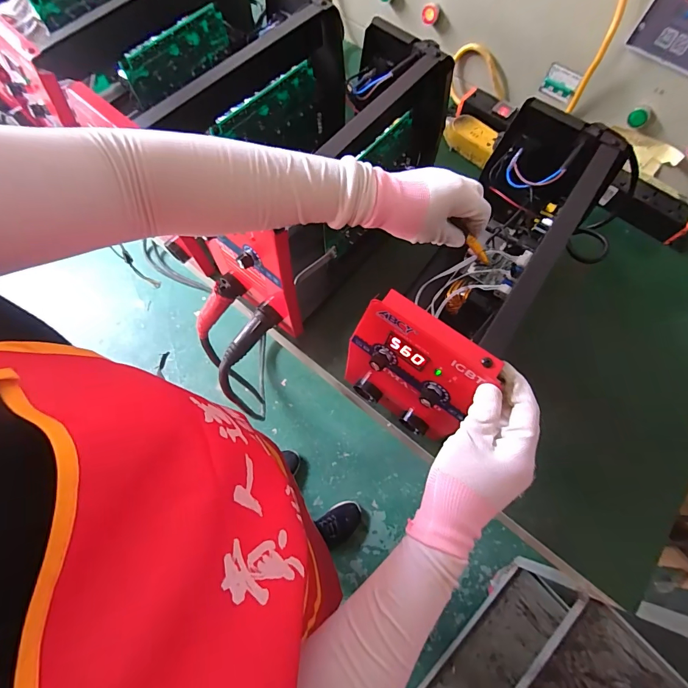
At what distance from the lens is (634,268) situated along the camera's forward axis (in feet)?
2.106

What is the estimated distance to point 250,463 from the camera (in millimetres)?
290

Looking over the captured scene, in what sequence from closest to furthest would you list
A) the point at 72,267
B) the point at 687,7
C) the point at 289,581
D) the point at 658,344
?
the point at 289,581, the point at 687,7, the point at 658,344, the point at 72,267

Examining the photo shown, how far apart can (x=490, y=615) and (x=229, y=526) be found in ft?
3.606

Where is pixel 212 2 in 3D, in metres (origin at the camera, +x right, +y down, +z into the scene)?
(-0.203, -0.527, 0.563)

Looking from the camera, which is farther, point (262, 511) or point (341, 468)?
point (341, 468)

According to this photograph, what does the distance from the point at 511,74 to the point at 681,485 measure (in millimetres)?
712

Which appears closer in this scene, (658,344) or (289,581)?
(289,581)

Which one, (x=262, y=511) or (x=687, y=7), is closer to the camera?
(x=262, y=511)

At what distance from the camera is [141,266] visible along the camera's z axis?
1537mm

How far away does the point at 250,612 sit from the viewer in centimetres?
22.0

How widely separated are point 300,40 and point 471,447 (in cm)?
55.7

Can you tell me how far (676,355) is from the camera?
2.536 feet

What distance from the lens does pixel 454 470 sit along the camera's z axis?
0.285 m

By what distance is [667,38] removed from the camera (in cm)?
51.7

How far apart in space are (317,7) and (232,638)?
0.656 meters

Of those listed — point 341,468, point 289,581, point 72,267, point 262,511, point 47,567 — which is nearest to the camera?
point 47,567

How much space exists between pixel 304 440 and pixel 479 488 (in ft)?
3.579

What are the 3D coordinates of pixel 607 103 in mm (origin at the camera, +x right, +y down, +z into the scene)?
(441, -402, 605)

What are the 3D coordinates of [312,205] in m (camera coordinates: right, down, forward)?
(-0.028, -0.122, 0.322)

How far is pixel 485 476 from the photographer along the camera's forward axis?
27.6 centimetres

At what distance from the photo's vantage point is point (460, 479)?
27.9 cm

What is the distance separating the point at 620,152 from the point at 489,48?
0.420m
